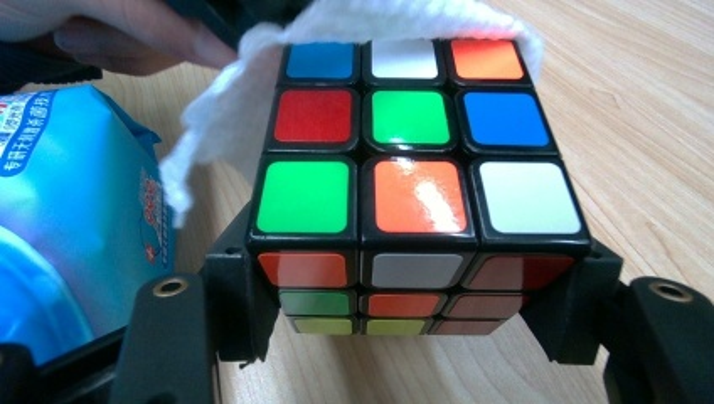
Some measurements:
the pack at (68, 194) observed depth ... 9.8cm.
the scrambled puzzle cube at (404, 169) distance to camera ... 7.0cm.
measured distance the scrambled puzzle cube at (404, 169) to the point at (502, 29) ... 4.7cm.
dist the point at (246, 379) to the pack at (68, 194) ... 8.1cm.
the point at (394, 118) compared to the point at (554, 108), nearer ... The point at (394, 118).
viewer distance to the point at (516, 140) ... 7.3cm.
nearest to cam (the point at (246, 379)|the point at (384, 180)) ... The point at (384, 180).
